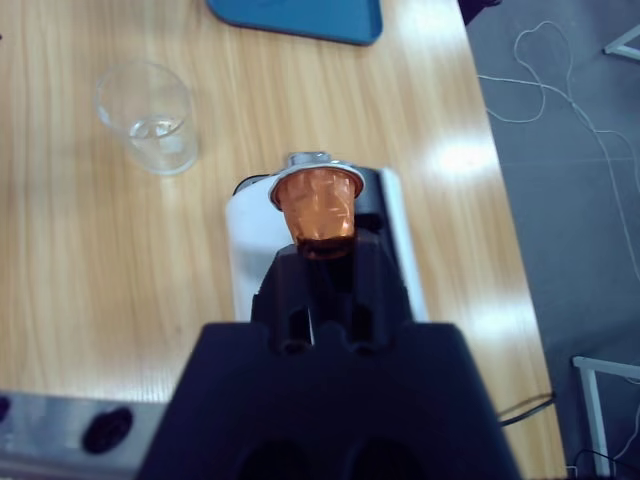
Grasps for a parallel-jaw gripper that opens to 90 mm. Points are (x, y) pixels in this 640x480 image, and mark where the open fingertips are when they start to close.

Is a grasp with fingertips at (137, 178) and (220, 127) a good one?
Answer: No

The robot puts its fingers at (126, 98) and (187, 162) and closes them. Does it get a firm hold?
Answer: No

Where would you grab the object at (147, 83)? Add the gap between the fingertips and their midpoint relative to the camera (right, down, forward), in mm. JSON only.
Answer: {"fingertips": [[109, 133], [201, 128]], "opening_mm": 90, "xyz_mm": [-183, -132, 317]}

